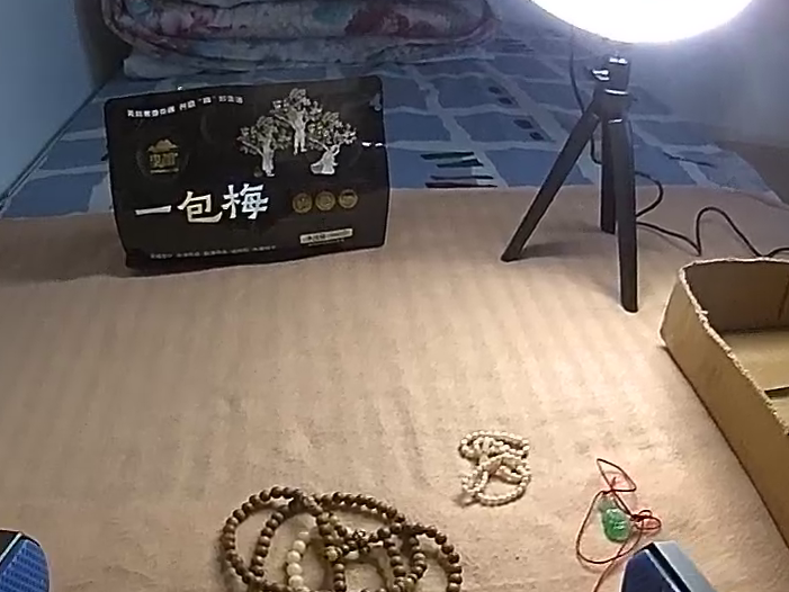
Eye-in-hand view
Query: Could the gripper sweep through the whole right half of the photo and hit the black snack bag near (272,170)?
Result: no
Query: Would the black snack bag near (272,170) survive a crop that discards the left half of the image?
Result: no
